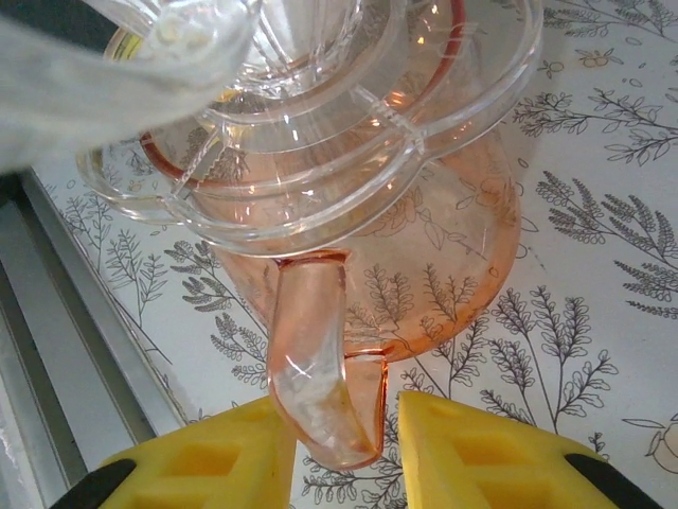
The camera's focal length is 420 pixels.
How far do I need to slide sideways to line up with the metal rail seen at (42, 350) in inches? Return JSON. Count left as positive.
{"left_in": 5.5}
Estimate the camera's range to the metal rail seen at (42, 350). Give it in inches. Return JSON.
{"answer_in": 7.5}
